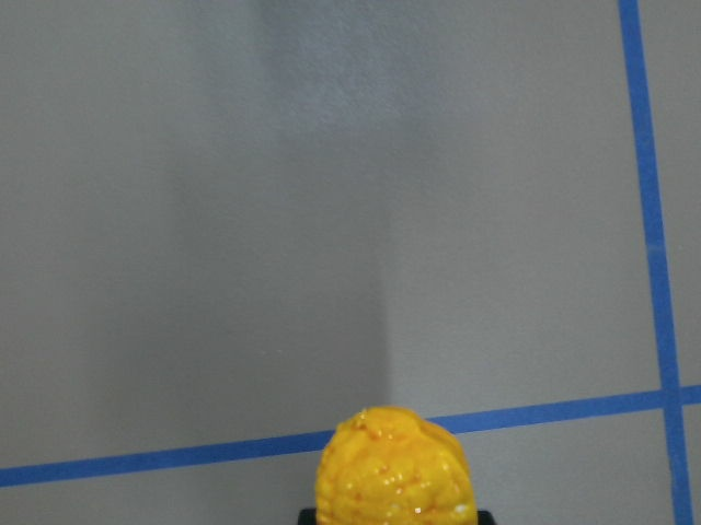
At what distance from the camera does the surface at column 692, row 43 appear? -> 26.3 centimeters from the camera.
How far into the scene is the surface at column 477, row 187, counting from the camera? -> Roughly 26.7 centimeters.
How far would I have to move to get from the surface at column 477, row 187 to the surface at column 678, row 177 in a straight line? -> Close to 10.6 centimeters.
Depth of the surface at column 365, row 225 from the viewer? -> 26.9 centimeters, roughly.
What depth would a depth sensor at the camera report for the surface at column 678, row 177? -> 26.6 centimeters from the camera.
